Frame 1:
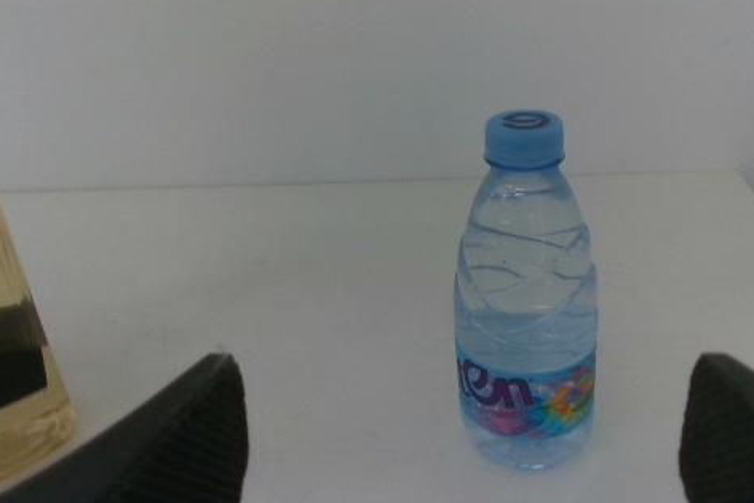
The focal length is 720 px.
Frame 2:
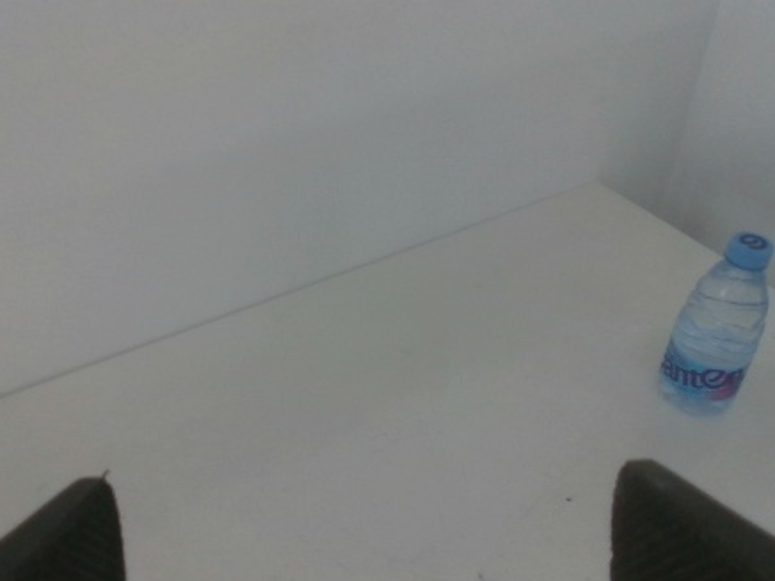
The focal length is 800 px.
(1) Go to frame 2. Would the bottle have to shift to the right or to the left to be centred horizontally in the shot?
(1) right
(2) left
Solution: (2) left
